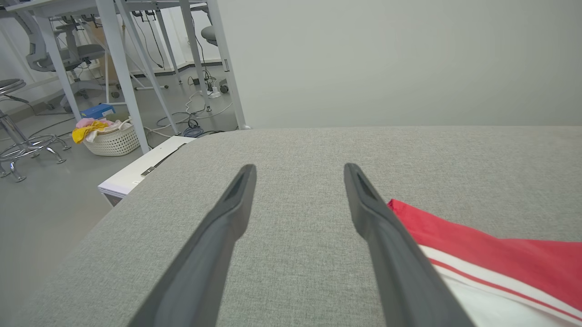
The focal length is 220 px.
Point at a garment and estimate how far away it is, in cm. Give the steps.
Location: (79, 133)
Opposite edges: (73, 138), (102, 121)
Span in pixels = sqrt((102 - 73)^2 + (138 - 121)^2) = 34 px
Physical span: about 16.6 cm
Depth = focal length * physical span / span in pixels = 220 * 16.6 / 34 = 107.4 cm
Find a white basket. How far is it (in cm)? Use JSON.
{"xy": [114, 144], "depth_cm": 115.8}
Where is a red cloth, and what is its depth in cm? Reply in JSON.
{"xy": [467, 244], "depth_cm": 17.7}
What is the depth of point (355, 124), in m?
0.680
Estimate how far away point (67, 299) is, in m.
0.207
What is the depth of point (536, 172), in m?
0.261
